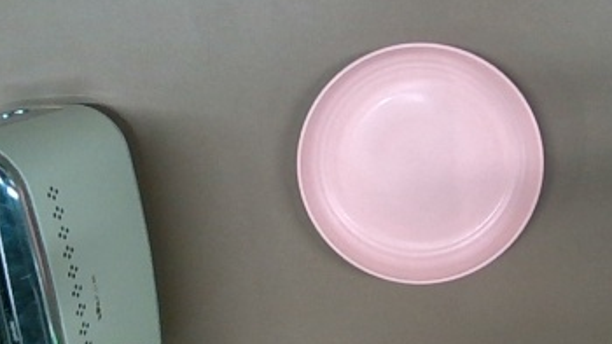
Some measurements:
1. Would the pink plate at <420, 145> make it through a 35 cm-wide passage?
Yes.
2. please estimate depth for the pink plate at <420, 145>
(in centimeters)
56.3 cm.
